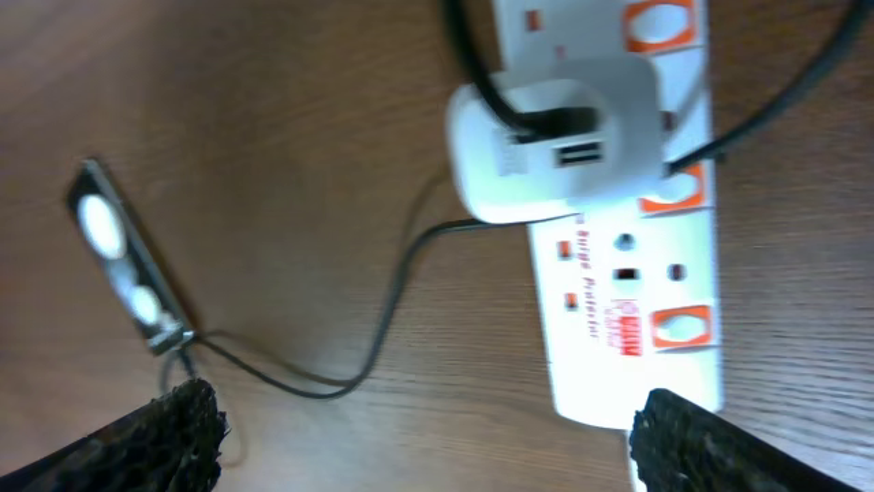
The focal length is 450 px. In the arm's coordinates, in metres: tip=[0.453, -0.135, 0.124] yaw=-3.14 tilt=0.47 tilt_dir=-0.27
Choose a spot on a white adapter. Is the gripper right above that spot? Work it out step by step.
White adapter: at (529, 182)
Spot straight below the gripper: (545, 261)
Offset right in the image ≈ 0.000 m
Offset up in the image ≈ 0.038 m
Image right, in the arm's axes = (cos(yaw), sin(yaw)) = (cos(-3.14), sin(-3.14)) = (-1.000, -0.002)
Image up, in the arm's axes = (-sin(yaw), cos(yaw)) = (0.002, -1.000)
Move = offset right × image right + offset up × image up = 0.000 × (-1.000, -0.002) + 0.038 × (0.002, -1.000) = (0.000, -0.038) m
New position = tip + move = (0.453, -0.135) + (0.000, -0.038) = (0.453, -0.173) m
Distance to move = √(0.000² + (-0.038)²) = 0.038 m
Lined up (within 0.02 m)? 0.038 ≥ 0.02, so no
